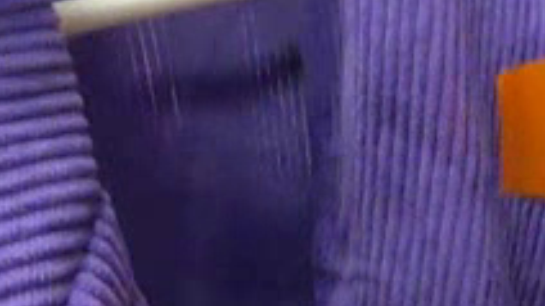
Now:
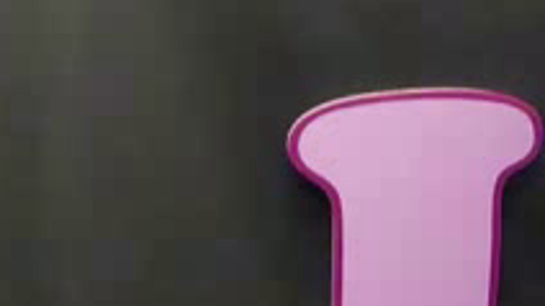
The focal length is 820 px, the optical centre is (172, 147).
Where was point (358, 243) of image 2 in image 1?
out of view
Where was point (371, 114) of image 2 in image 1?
out of view
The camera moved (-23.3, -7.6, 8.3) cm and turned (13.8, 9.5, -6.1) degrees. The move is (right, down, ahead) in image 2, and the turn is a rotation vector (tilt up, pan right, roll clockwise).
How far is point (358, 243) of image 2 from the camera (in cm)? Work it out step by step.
Match in image 1: out of view, so can't triangulate
Depth ~ 44.4 cm
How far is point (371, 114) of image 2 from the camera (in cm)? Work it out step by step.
Match in image 1: out of view, so can't triangulate
Depth ~ 45.0 cm
